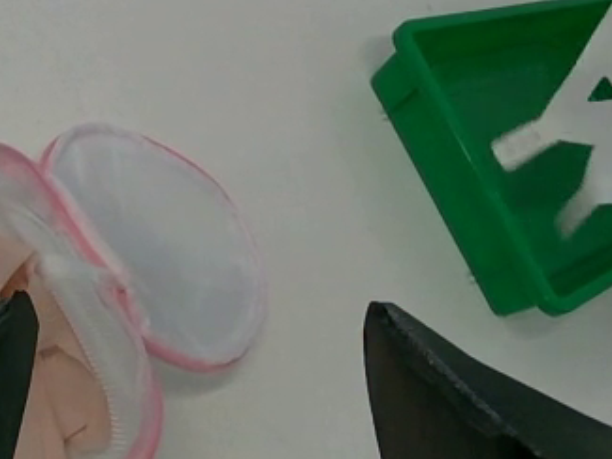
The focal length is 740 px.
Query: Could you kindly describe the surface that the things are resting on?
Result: They are resting on a plain, pale grey or off-white surface.
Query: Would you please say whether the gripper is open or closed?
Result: The gripper is open.
Query: Which lies at the greater depth: the spot at column 10, row 202 or the spot at column 484, row 27?
Result: spot at column 484, row 27
Query: Find the depth of the spot at column 354, row 183. Use cm. Roughly is fine. Leave out the unit.
Result: 56
Query: From where this photo was taken, how far away is the spot at column 147, row 277? Use cm. Roughly is fine. Leave out the unit.
Result: 44
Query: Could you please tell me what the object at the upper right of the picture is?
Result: A green plastic container
